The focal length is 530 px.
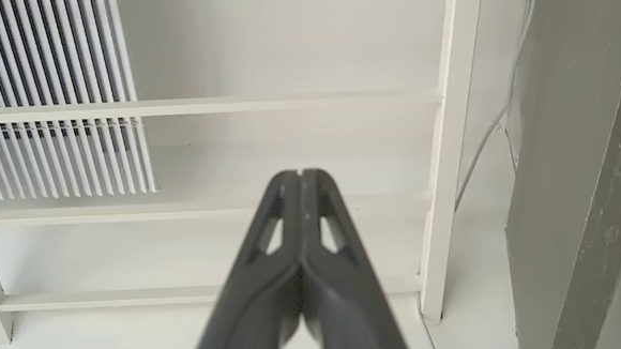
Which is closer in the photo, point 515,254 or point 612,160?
point 612,160

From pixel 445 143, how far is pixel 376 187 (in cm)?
29.0

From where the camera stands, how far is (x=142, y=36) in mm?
981

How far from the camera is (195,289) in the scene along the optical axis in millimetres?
1022

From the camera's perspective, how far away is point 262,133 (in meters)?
1.090

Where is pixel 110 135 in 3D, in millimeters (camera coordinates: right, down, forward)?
(-337, -66, 871)

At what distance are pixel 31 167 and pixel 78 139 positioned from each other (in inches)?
4.42

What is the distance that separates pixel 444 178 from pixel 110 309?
27.49 inches

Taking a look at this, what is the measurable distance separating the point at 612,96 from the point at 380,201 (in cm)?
38.4

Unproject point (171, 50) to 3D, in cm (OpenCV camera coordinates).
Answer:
(-26.9, -24.1, 100.2)

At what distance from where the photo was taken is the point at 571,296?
0.842m

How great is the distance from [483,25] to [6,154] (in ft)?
2.895

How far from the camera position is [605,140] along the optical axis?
0.707m

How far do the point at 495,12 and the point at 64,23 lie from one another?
2.401 ft

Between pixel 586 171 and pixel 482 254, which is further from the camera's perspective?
pixel 482 254

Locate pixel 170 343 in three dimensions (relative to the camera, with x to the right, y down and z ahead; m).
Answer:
(-0.273, 0.331, 1.039)

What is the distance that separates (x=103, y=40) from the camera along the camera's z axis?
0.763 metres

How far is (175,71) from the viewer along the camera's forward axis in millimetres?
1023

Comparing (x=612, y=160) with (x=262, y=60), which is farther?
(x=262, y=60)

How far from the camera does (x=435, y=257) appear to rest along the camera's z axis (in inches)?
37.97

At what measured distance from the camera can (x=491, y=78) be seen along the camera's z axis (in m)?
1.019
